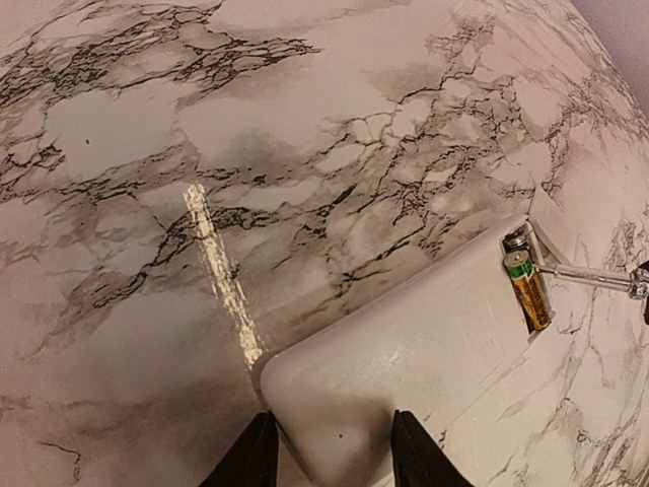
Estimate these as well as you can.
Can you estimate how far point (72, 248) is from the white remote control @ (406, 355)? 11.5cm
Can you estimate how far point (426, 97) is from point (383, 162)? 5.4cm
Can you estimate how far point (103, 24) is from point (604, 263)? 33.2cm
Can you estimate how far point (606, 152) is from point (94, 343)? 38.1cm
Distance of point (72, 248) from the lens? 9.3cm
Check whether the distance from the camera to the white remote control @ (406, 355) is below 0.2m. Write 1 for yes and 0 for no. 1
